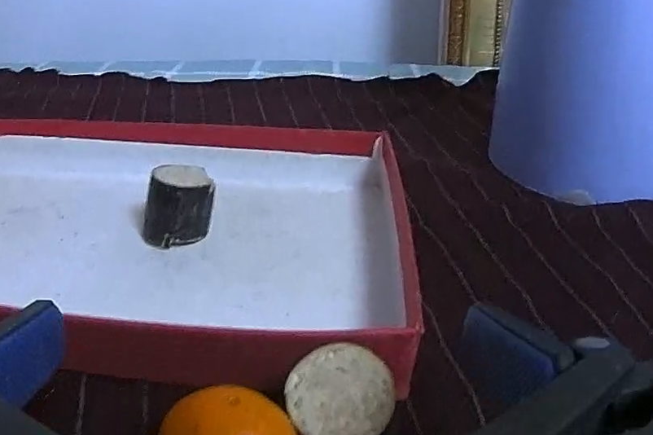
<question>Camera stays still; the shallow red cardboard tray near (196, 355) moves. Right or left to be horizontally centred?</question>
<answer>right</answer>
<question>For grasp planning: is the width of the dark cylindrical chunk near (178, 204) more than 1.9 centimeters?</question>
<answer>yes</answer>
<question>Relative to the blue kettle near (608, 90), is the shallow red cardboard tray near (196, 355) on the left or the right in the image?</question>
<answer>left</answer>
